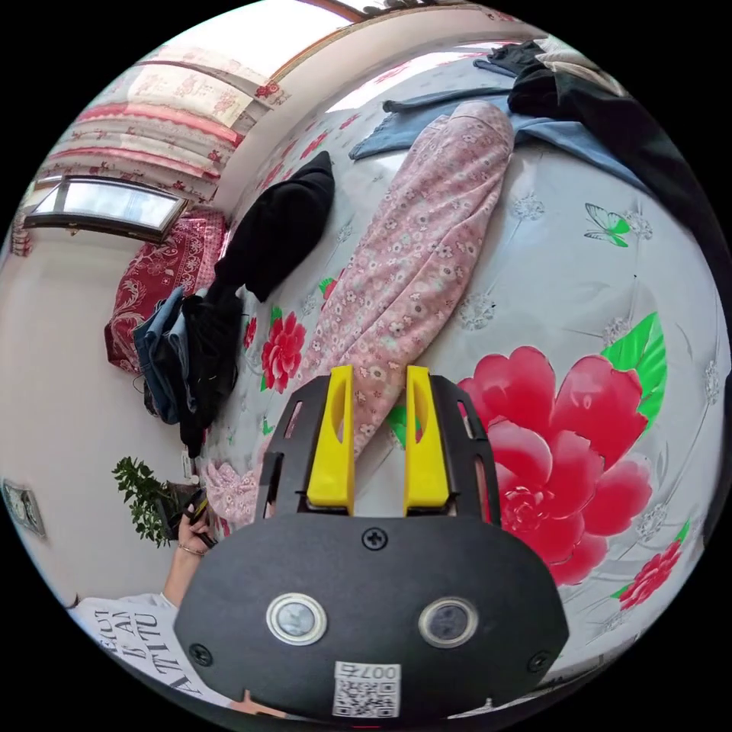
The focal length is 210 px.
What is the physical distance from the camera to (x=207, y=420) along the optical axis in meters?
0.524

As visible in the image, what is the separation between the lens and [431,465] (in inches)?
2.68

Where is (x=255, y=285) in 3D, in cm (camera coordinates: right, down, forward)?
(-21.3, -16.8, 35.2)

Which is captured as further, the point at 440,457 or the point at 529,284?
the point at 529,284

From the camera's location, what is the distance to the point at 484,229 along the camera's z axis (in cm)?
13.2

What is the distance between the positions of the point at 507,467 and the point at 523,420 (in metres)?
0.032

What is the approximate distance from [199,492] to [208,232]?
54.22 inches

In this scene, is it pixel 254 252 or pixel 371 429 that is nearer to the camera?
pixel 371 429

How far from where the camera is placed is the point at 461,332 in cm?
14.7

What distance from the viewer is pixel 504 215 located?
12.5 cm

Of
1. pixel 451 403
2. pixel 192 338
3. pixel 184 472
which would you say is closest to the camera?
pixel 451 403

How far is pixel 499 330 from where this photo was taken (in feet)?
0.422

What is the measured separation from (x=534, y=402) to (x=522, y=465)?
1.59 inches

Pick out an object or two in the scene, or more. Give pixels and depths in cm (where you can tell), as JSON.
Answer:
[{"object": "black garment", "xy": [277, 226], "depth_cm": 25.3}, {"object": "bed", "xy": [580, 289]}, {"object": "potted plant", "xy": [140, 488]}]

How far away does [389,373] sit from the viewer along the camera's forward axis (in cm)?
16.2

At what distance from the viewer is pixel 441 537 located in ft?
0.142

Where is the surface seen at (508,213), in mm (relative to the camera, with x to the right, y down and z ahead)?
(116, -131, 122)

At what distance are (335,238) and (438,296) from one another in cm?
19.9
